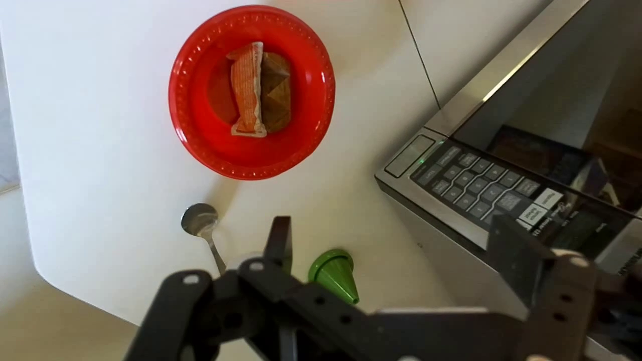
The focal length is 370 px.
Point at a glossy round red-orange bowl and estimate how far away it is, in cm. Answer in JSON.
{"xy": [248, 158], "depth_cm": 34.9}
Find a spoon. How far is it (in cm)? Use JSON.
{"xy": [199, 219], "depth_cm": 37.4}
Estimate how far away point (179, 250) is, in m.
0.394
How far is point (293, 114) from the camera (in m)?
0.370
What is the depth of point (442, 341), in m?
0.086
